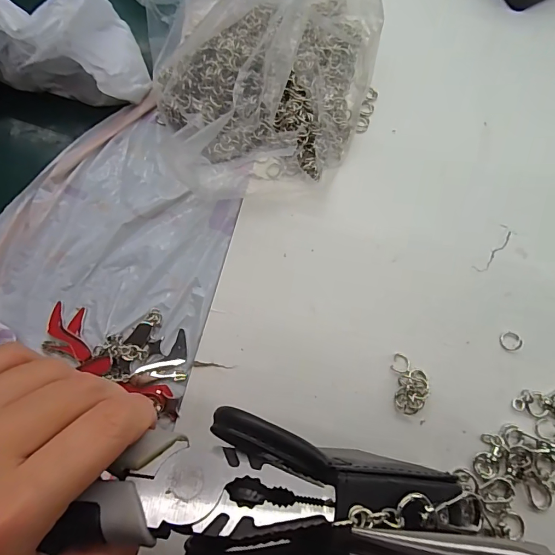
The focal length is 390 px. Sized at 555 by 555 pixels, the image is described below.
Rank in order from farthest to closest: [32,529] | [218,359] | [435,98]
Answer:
[435,98], [218,359], [32,529]

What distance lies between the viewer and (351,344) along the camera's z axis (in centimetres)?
27.5

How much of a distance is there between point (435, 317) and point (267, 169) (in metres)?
0.164

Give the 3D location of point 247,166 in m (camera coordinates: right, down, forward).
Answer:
(-0.023, -0.086, 0.301)

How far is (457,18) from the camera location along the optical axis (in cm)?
33.9

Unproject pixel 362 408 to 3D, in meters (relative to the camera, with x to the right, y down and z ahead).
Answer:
(0.055, 0.085, 0.264)

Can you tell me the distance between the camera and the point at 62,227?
0.957 feet

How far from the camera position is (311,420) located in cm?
26.1

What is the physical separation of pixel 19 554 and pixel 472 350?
26.2 cm

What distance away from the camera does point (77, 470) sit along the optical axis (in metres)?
0.129

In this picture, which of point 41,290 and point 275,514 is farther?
point 41,290

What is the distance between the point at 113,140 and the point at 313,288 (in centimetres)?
19.7

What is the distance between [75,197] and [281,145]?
161 mm

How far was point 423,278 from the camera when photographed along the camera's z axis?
286 millimetres

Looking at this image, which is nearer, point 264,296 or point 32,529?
point 32,529

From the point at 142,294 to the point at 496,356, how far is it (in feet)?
0.816

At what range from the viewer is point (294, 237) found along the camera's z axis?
0.292 meters

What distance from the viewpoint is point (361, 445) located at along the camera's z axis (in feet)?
0.846

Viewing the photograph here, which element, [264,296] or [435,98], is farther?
[435,98]

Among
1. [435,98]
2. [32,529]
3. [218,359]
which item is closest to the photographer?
[32,529]

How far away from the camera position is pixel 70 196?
29.6cm

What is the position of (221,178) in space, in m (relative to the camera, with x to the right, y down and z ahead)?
(-0.043, -0.076, 0.300)
